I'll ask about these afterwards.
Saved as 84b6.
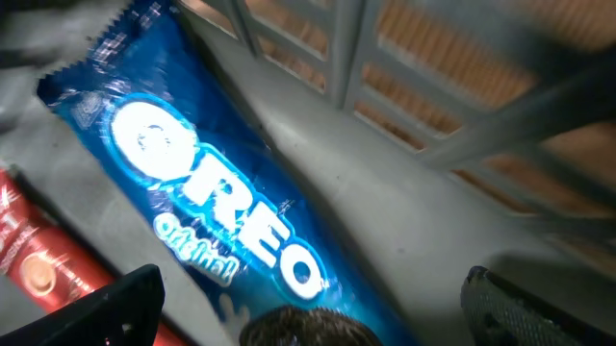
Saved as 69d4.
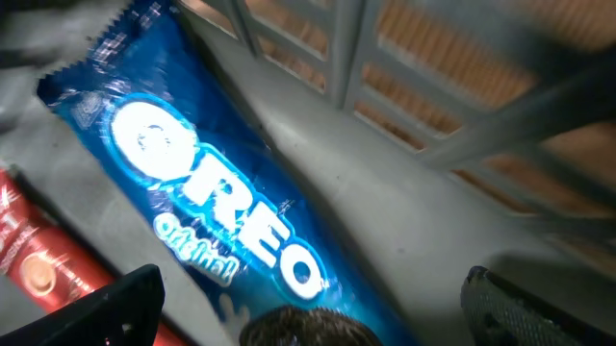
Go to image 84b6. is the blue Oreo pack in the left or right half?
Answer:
Left
